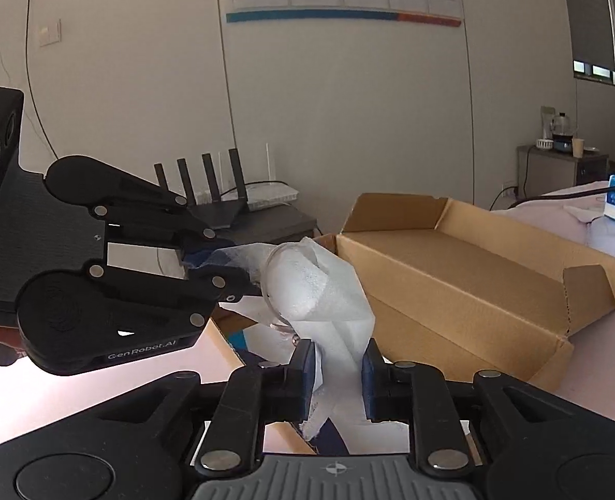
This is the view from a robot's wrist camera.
The additional distance from the camera to point (301, 82), beyond point (46, 125), is 1 foot.
From where the picture was taken, point (141, 90) is about 4 feet away.
In camera coordinates, point (484, 27) has a depth of 5 feet.
In camera coordinates, point (362, 168) has a depth of 5 feet.
Between point (209, 133) and point (299, 301), the object deeper in the scene is point (209, 133).
The direct distance between point (209, 133) and point (46, 125) works out to 2 feet.
